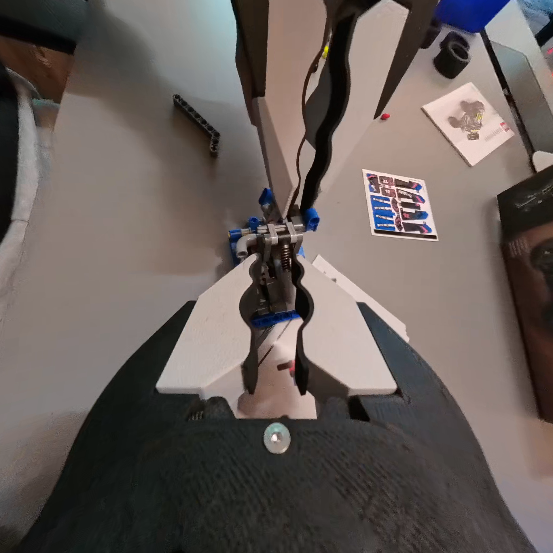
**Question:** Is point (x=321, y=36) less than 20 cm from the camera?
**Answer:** Yes

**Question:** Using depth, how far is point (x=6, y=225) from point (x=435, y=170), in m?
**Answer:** 0.43 m

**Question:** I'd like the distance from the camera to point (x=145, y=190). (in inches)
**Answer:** 7 in

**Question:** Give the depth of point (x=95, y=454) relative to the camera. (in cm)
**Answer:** 5 cm

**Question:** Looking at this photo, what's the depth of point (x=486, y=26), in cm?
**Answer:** 44 cm

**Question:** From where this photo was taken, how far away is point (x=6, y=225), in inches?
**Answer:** 7 in

